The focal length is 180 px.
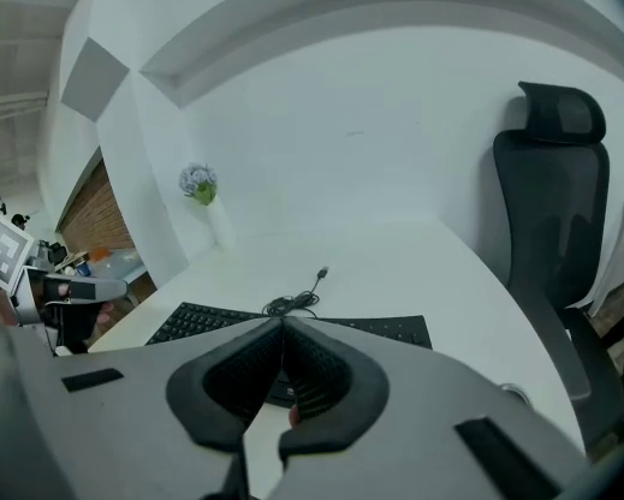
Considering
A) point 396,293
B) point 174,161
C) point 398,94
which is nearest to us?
point 396,293

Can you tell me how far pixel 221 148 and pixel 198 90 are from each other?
0.242m

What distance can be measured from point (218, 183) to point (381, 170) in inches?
21.99

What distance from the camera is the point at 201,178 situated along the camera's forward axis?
0.448m

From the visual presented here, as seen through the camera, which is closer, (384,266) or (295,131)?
(384,266)

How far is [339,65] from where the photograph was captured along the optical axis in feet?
1.148

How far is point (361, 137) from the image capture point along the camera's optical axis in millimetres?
447

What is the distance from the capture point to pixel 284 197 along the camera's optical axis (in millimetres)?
573

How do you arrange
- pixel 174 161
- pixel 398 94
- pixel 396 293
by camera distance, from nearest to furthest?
pixel 396 293
pixel 398 94
pixel 174 161

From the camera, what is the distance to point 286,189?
0.557 metres

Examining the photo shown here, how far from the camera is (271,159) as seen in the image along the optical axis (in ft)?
1.688

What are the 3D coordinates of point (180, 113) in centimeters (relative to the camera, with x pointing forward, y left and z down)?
(45.5, 48.1, -50.1)

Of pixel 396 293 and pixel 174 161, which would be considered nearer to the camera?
pixel 396 293

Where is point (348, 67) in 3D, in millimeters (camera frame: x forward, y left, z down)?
(351, -116, -485)

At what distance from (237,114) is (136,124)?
0.338 metres

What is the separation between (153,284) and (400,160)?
1757mm

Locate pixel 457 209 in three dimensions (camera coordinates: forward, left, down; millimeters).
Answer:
(494, -460, -111)

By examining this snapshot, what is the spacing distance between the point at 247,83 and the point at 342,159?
0.386 meters

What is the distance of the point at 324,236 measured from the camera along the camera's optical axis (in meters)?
0.563

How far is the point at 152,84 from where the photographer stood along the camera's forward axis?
1.038 feet

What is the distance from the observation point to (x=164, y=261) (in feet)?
1.952

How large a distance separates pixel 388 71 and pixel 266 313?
2.150ft

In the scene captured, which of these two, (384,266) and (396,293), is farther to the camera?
(384,266)
